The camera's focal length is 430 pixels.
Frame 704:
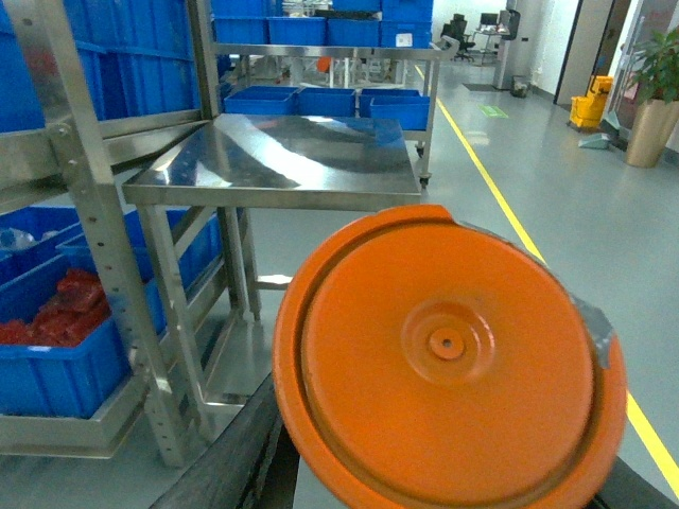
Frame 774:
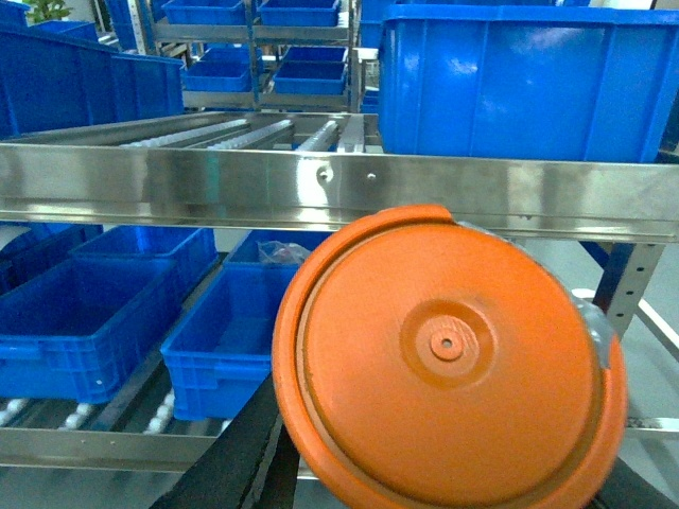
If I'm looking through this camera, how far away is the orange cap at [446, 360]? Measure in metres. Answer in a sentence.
I'd say 0.065 m.
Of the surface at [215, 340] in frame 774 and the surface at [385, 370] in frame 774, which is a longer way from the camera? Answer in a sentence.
The surface at [215, 340] in frame 774 lies farther out.
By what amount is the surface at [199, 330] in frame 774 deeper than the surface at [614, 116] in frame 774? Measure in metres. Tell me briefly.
Looks like 0.473 m.
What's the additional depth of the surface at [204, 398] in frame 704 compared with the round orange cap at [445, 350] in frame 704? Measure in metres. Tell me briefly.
1.016 m behind.
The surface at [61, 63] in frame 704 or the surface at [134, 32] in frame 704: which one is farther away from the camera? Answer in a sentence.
The surface at [134, 32] in frame 704 is more distant.
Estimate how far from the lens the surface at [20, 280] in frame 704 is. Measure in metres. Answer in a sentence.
I'd estimate 1.051 m.
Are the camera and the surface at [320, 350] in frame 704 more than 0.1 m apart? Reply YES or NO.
NO.
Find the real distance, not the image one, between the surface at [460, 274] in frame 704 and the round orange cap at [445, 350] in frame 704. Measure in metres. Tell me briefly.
Roughly 0.012 m.
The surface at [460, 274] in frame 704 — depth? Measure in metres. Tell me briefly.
Somewhere near 0.067 m.
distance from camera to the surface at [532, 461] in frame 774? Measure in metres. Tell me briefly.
Approximately 0.063 m.
